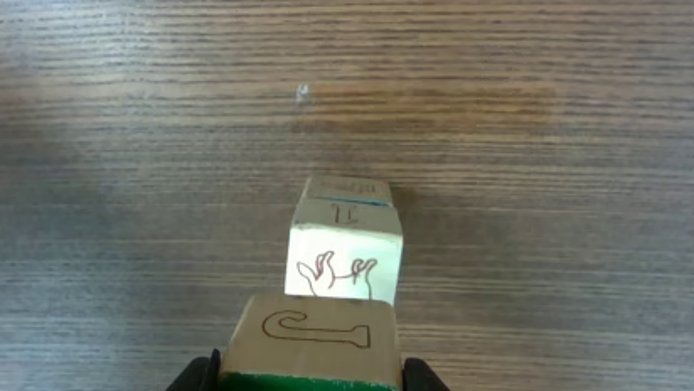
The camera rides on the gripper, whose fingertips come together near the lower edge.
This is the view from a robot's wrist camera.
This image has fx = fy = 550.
Query: How far does the wooden cube at [309, 388] sit from the gripper fingertips? Round it.
Result: 0.01 m
